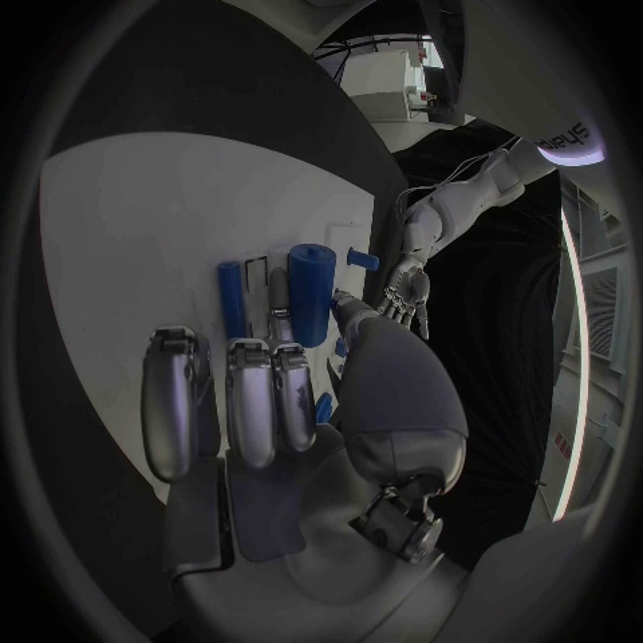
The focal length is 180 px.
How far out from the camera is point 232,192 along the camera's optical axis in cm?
9.9

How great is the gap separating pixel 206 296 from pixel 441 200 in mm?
517

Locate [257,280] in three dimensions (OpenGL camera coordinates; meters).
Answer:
(-0.045, 0.024, -0.131)

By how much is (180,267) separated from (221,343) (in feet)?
0.177

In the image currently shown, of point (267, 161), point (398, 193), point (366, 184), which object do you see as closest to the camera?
point (267, 161)

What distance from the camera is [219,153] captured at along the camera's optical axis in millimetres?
83

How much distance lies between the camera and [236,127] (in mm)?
85

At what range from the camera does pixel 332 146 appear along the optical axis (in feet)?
0.553

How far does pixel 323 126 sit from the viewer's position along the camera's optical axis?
0.487 ft

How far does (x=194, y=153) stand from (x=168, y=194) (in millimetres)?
25

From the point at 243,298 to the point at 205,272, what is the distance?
3.3cm

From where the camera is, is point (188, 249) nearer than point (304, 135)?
Yes

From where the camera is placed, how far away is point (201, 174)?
7.9 cm

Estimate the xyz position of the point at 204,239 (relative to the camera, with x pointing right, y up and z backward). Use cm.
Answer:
(-6.8, 4.0, -9.3)

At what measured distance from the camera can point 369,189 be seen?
0.270 meters

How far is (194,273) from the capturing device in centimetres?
9.4

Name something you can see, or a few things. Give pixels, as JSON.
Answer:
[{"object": "thick blue peg", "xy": [311, 294]}]

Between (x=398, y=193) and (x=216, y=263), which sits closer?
(x=216, y=263)
